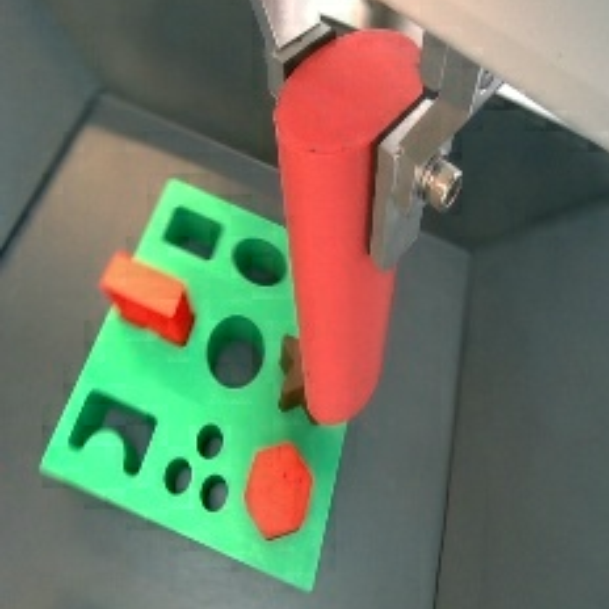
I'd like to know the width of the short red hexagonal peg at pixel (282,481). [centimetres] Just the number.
4.3
